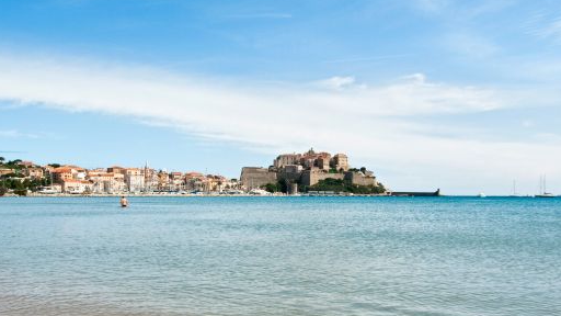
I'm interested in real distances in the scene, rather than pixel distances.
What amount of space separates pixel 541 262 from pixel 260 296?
11460 mm

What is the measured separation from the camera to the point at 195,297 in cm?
1105

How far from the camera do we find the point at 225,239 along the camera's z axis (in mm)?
27085

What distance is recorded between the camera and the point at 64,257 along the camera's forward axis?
18.3m

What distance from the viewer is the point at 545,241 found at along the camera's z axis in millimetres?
27234

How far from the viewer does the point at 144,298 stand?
10.8 m

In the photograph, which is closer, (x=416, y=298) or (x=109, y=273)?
(x=416, y=298)

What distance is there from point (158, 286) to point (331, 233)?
21644mm

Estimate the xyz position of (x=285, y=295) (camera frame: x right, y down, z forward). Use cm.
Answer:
(10, 290, 1152)

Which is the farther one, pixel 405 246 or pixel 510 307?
pixel 405 246

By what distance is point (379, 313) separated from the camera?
9761mm

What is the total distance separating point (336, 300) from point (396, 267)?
611 cm

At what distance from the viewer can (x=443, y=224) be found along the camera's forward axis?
145 feet

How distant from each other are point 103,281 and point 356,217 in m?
46.1

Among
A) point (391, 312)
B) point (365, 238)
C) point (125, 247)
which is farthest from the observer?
point (365, 238)

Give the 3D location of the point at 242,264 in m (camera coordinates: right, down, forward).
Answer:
(-1.16, 3.32, 16.99)

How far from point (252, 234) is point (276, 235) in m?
1.55

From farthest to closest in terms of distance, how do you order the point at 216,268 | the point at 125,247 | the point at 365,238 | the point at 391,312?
the point at 365,238, the point at 125,247, the point at 216,268, the point at 391,312

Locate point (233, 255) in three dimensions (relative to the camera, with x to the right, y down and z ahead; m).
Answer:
(-1.68, 3.54, 19.95)

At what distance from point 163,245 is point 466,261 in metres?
12.3

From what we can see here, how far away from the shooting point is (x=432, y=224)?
144 ft

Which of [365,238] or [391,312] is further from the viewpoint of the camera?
[365,238]

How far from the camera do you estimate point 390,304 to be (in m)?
10.6
